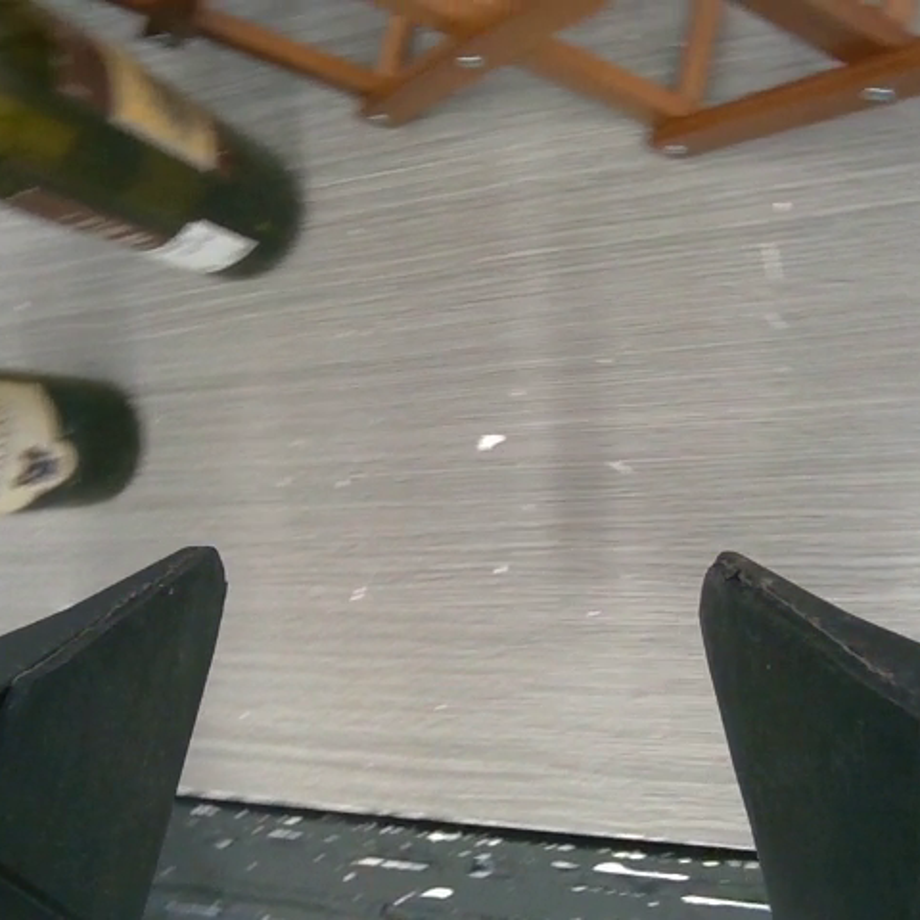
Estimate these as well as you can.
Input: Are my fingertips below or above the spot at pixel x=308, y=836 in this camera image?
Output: above
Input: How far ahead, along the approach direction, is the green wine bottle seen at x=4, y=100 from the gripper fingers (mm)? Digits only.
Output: 189
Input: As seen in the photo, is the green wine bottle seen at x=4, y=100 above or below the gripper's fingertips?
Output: above
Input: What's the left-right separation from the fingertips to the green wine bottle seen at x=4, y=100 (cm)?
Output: 15.2 left
